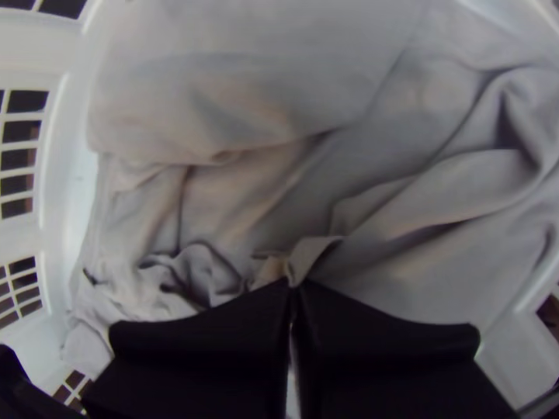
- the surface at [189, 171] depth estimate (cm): 13
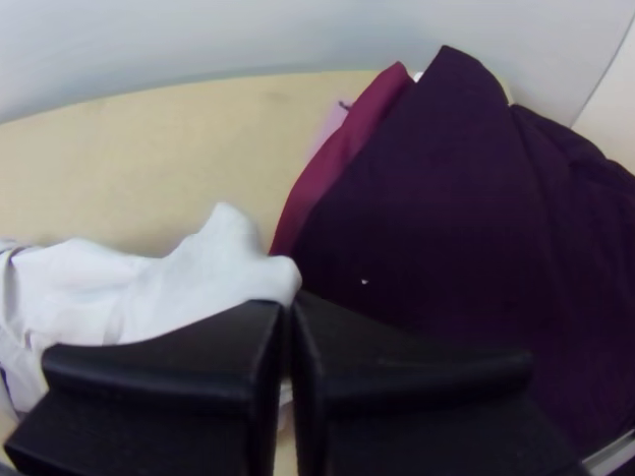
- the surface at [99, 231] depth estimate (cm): 37
